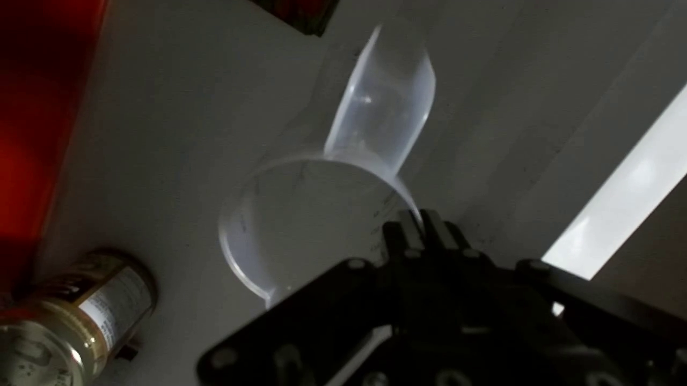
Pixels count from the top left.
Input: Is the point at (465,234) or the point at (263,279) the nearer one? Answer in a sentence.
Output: In this photo, of the point at (465,234) and the point at (263,279), the one closer to the camera is the point at (465,234).
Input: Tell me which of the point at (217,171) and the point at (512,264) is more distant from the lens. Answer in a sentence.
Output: Of the two, the point at (217,171) and the point at (512,264), the farther is the point at (217,171).
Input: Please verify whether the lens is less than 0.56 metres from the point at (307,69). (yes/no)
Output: yes
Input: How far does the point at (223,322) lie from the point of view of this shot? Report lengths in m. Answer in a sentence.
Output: From the lens, the point at (223,322) is about 0.350 metres away.
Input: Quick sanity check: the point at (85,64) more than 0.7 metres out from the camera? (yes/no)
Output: no
